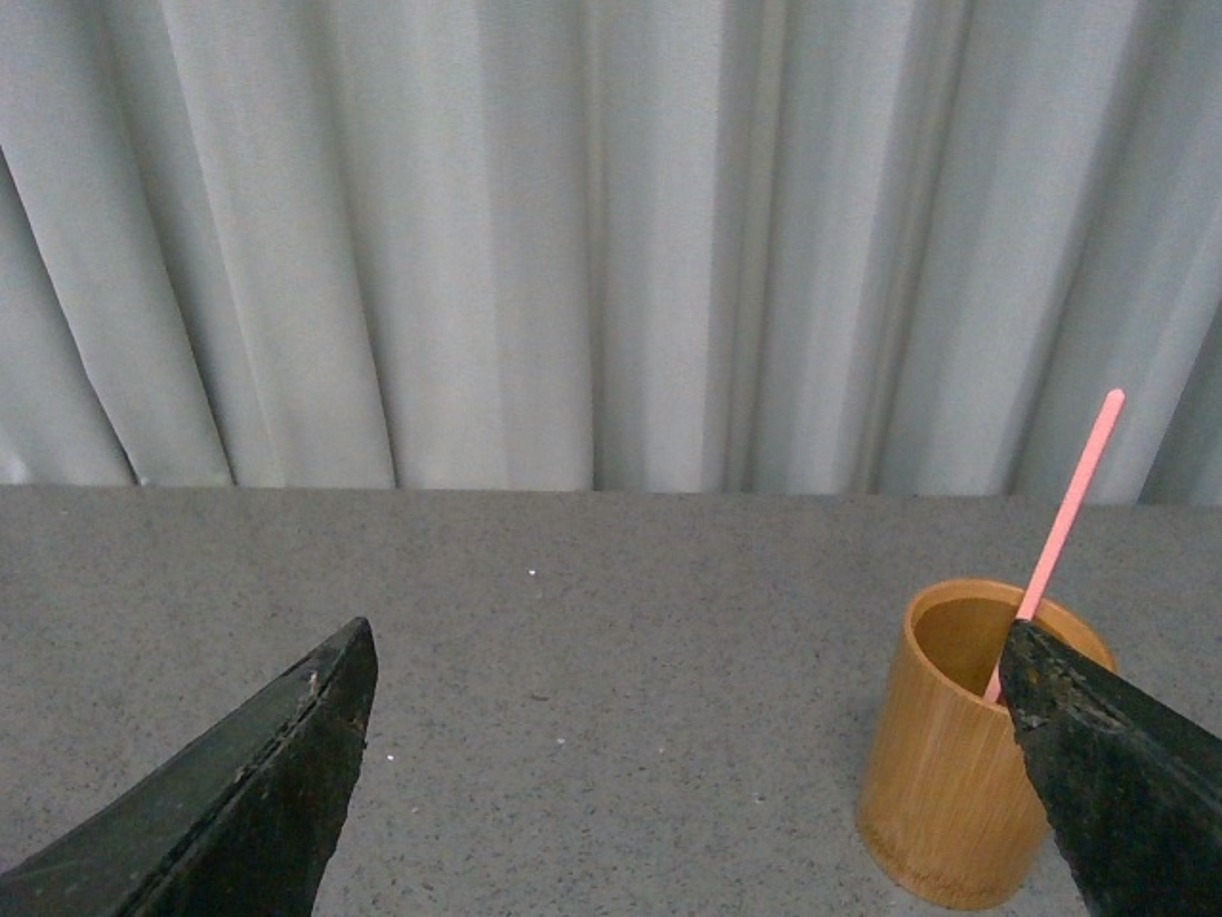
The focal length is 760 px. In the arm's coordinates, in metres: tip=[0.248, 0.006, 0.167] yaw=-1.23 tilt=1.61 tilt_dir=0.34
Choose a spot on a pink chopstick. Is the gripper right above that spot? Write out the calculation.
Pink chopstick: at (1114, 402)
Going straight down, the gripper lands: below the image
Error right in the image ≈ 0.203 m
Error up in the image ≈ 0.221 m
Image right, in the arm's axes = (cos(yaw), sin(yaw)) = (cos(-1.23), sin(-1.23)) = (0.334, -0.942)
Image up, in the arm's axes = (-sin(yaw), cos(yaw)) = (0.942, 0.334)
Move = error right * image right + error up * image up = 0.203 * (0.334, -0.942) + 0.221 * (0.942, 0.334) = (0.276, -0.117) m
New position = tip + move = (0.248, 0.006) + (0.276, -0.117) = (0.524, -0.111) m
Distance to move = sqrt(0.276^2 + (-0.117)^2) = 0.300 m
Lined up (within 0.02 m)? 0.300 >= 0.02, so no
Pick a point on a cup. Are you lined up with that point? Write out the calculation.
Cup: at (951, 822)
Going straight down, the gripper lands: below the image
Error right in the image ≈ 0.129 m
Error up in the image ≈ 0.136 m
Image right, in the arm's axes = (cos(yaw), sin(yaw)) = (cos(-1.23), sin(-1.23)) = (0.334, -0.942)
Image up, in the arm's axes = (-sin(yaw), cos(yaw)) = (0.942, 0.334)
Move = error right * image right + error up * image up = 0.129 * (0.334, -0.942) + 0.136 * (0.942, 0.334) = (0.171, -0.076) m
New position = tip + move = (0.248, 0.006) + (0.171, -0.076) = (0.419, -0.070) m
Distance to move = sqrt(0.171^2 + (-0.076)^2) = 0.187 m
Lined up (within 0.02 m)? 0.187 >= 0.02, so no
